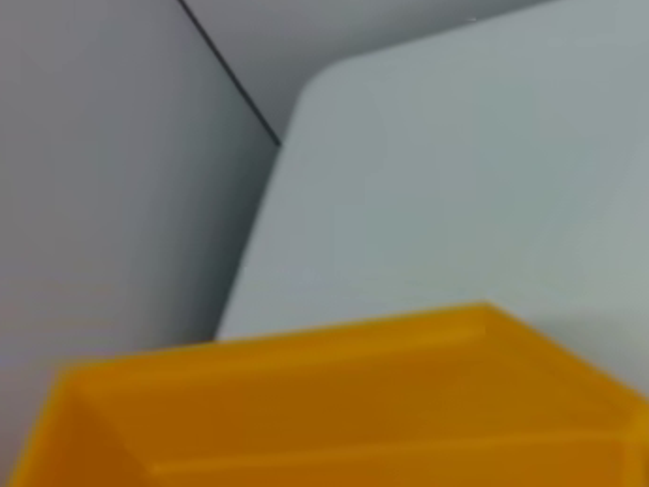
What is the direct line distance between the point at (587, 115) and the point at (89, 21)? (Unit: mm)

283

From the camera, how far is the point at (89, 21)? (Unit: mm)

652

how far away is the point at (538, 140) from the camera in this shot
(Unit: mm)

594

